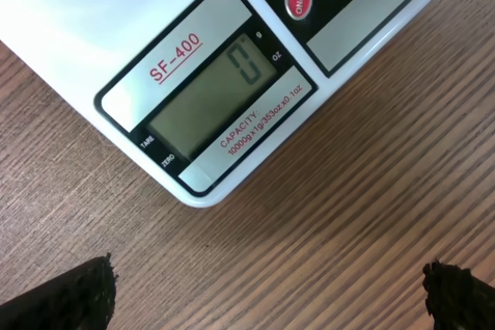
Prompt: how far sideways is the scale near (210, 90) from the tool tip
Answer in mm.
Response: About 26 mm left.

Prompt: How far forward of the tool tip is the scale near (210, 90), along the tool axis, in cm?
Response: 5.7 cm more.

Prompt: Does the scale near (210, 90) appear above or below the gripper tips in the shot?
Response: In the shot, the scale near (210, 90) is above the gripper tips.

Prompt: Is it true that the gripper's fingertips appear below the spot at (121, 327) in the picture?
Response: No.

